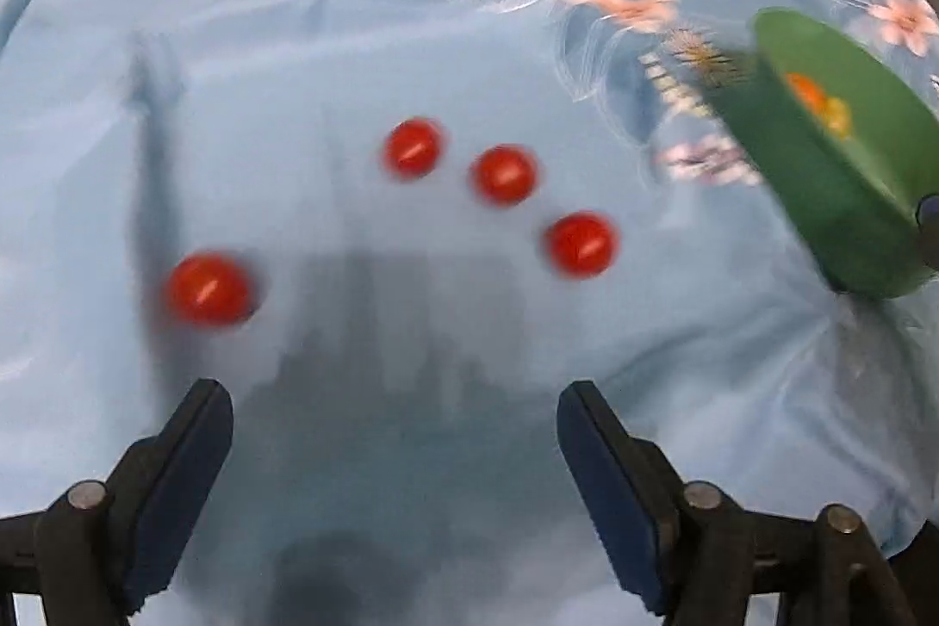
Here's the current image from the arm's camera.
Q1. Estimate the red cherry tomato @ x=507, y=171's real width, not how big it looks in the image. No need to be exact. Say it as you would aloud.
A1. Three centimetres

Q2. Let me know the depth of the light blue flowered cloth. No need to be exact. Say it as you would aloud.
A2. Thirteen centimetres

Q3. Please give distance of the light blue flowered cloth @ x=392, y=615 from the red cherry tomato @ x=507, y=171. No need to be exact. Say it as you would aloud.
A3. Eighteen centimetres

